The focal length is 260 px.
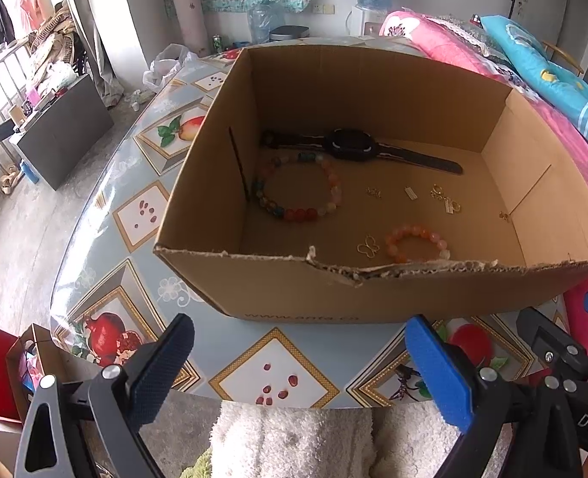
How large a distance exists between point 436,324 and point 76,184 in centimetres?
150.5

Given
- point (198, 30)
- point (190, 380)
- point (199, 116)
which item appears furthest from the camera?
point (198, 30)

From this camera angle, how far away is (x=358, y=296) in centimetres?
12.4

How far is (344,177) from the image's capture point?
258 mm

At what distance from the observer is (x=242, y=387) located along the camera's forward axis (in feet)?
0.55

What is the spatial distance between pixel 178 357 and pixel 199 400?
64.3cm

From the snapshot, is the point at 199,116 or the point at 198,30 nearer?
the point at 199,116

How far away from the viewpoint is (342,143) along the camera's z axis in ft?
0.87

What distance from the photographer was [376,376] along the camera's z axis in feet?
0.55

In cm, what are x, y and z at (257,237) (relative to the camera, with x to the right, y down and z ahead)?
(-3.2, -0.1, 22.8)

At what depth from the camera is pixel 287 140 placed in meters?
0.28

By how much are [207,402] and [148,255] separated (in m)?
0.54

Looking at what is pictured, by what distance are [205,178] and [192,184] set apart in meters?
0.02

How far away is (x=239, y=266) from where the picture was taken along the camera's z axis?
98 mm

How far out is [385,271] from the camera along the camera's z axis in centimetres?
9.4

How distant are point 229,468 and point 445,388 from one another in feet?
0.67

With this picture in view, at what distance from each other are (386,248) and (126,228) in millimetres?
263

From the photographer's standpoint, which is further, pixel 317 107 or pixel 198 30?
pixel 198 30

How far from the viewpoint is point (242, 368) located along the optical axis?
6.90 inches

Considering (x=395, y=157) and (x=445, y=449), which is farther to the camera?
(x=395, y=157)

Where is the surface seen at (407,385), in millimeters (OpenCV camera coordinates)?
(85, 110, 162)

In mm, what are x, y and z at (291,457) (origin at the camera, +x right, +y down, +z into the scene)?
(-2, 170, 153)

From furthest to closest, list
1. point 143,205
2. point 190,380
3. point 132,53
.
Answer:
1. point 132,53
2. point 143,205
3. point 190,380
